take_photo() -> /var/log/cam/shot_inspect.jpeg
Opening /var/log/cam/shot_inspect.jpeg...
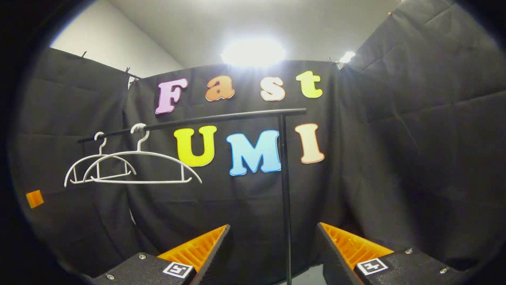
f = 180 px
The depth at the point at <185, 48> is 244.3 cm.
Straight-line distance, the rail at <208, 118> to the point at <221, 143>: 74.5 cm.
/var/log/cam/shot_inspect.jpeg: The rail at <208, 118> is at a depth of 41.3 cm.
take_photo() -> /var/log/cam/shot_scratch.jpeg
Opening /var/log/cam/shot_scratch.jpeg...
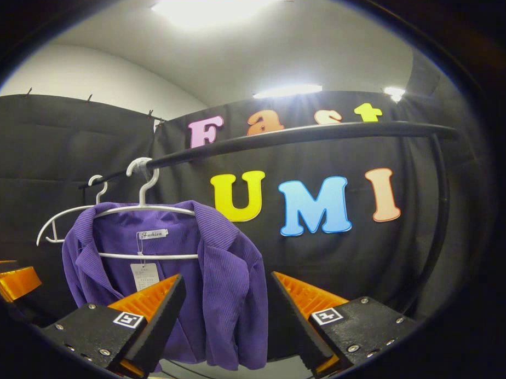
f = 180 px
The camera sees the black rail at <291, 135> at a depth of 16.7 cm.
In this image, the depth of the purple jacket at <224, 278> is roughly 21.4 cm.
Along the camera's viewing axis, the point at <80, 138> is 64.9 cm out.
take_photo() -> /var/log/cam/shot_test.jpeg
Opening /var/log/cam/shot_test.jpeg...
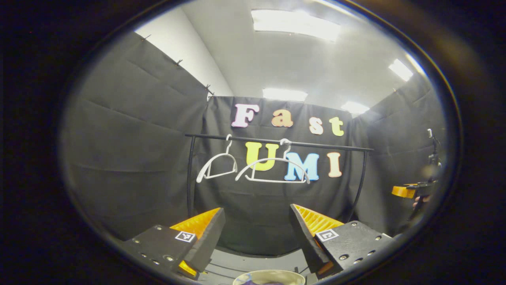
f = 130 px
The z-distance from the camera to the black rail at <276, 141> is 52.1 cm.
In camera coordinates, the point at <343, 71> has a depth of 164.2 cm.
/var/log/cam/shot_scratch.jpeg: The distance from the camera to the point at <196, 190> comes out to 106.0 cm.
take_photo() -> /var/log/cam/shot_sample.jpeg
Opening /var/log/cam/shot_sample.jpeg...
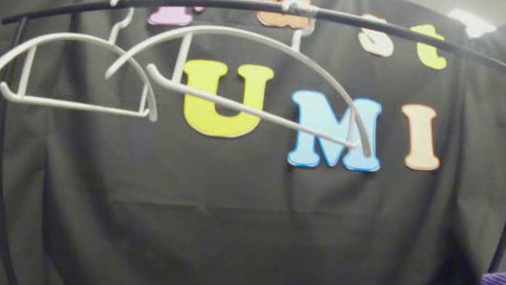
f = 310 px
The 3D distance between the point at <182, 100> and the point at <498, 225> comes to 125.7 cm.
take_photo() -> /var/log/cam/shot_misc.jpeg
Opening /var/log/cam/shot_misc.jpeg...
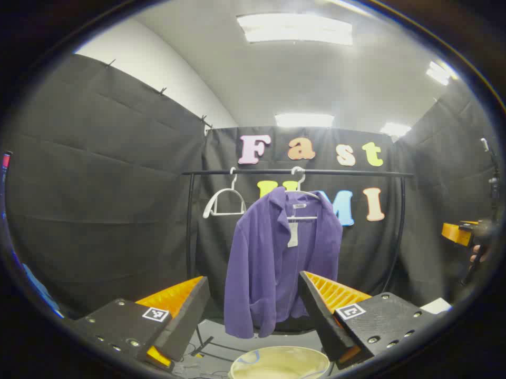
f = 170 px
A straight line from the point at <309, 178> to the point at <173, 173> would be 106.0 cm long.
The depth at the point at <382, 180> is 115.2 cm.
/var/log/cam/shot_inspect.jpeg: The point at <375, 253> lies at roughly 7.0 cm from the camera.
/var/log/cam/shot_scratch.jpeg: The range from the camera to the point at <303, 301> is 9.5 cm.
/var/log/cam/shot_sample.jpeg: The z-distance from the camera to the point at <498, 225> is 81.5 cm.
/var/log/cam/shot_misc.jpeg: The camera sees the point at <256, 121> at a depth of 344.4 cm.
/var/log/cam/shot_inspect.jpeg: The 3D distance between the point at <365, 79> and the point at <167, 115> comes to 141.3 cm.
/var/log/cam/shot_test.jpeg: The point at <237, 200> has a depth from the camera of 103.3 cm.
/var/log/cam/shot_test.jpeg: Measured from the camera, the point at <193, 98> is 115.6 cm away.
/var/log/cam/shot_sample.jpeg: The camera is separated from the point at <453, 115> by 117.1 cm.
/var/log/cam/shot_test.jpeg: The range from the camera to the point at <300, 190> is 106.8 cm.
